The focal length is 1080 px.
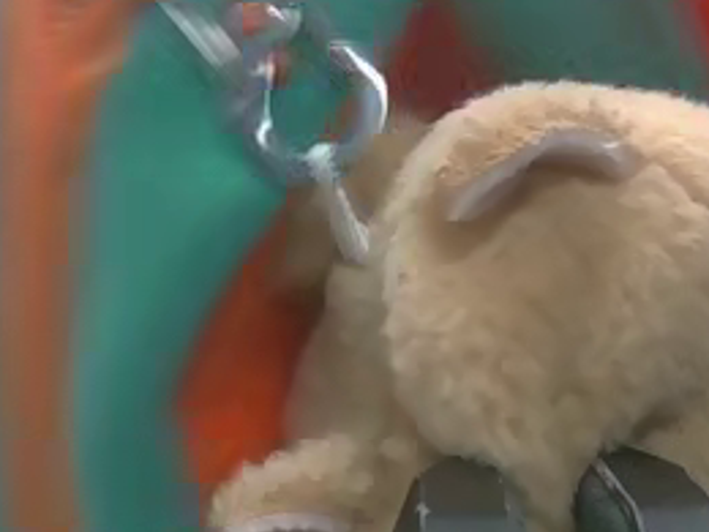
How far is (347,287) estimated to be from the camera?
0.108 meters

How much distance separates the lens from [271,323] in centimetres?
11.3

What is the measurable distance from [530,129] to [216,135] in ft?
0.100

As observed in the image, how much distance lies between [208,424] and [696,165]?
0.055 metres

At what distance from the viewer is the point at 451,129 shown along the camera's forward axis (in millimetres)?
102

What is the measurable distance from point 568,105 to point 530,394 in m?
0.028

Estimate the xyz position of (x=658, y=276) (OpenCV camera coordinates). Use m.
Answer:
(0.026, 0.001, 0.093)

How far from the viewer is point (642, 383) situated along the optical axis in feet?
0.301

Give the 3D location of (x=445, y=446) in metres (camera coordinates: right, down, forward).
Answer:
(0.008, 0.016, 0.092)

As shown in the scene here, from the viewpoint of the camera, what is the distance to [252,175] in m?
0.107

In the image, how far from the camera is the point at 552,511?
0.090m

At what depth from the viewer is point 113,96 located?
0.356ft

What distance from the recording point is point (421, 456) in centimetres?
9.5

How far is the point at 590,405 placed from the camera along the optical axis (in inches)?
3.59

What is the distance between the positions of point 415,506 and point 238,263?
0.123 ft

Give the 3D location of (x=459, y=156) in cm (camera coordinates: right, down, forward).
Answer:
(1.0, -1.0, 9.9)
